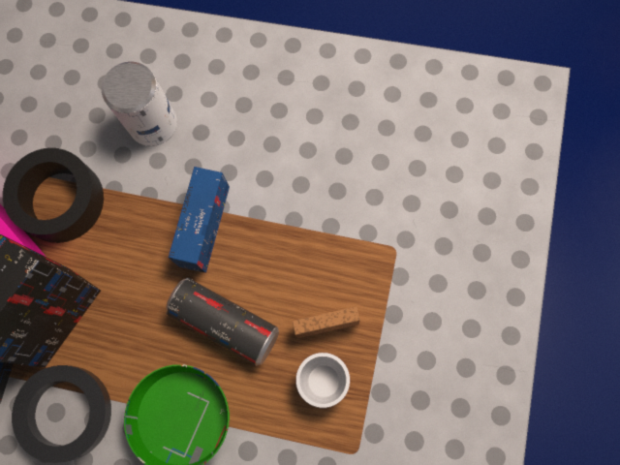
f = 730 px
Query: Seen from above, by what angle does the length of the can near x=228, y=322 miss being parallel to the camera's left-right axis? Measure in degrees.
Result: About 29 deg
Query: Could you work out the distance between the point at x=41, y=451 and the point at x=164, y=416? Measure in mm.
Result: About 148 mm
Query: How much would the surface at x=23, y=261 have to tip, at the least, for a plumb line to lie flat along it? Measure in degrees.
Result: About 90 deg
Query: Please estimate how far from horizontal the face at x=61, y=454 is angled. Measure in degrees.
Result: About 0 deg
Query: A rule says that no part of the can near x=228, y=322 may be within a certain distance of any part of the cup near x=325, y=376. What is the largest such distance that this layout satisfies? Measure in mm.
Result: About 44 mm
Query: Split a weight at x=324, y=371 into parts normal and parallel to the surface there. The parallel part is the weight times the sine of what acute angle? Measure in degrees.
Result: About 1 deg
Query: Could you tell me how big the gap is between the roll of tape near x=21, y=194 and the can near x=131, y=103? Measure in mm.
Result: About 68 mm
